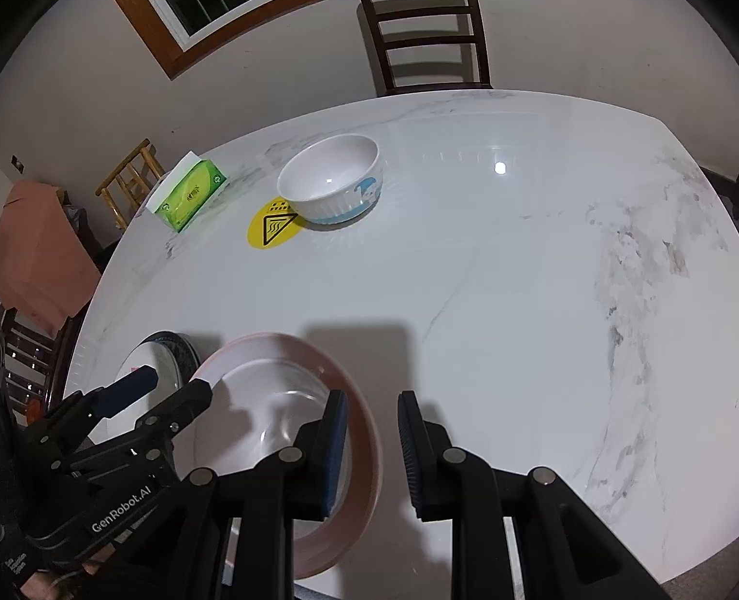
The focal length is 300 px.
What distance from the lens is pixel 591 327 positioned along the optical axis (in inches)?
7.54

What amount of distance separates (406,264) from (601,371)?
19.4 cm

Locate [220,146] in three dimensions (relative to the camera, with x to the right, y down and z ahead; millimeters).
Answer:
(-369, -390, 605)

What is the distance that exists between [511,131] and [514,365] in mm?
330

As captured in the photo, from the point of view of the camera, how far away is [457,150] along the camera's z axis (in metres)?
0.34

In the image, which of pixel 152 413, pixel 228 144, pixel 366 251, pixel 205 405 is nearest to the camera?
pixel 152 413

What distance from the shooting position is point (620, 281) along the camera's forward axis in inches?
7.83

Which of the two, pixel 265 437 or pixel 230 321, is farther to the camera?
pixel 230 321

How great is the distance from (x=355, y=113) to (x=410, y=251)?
35.6cm

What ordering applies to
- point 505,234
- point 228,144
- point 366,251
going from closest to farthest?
point 505,234
point 366,251
point 228,144

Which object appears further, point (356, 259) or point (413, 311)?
point (356, 259)

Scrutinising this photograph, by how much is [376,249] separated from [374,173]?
0.07m

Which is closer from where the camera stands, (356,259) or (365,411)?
(365,411)

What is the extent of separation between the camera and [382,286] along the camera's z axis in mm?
266

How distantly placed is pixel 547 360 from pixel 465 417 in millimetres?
77

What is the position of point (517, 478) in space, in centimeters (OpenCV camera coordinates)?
(4.2, 5.0, 6.6)

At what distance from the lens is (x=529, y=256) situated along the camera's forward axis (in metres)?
0.24

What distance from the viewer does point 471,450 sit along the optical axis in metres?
0.18

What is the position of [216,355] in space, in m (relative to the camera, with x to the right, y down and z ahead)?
(-0.101, 0.035, 0.174)

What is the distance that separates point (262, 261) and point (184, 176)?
284mm

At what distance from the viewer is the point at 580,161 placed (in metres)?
0.28

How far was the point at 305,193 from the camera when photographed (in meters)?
0.33

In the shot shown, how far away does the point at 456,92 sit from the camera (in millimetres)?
426
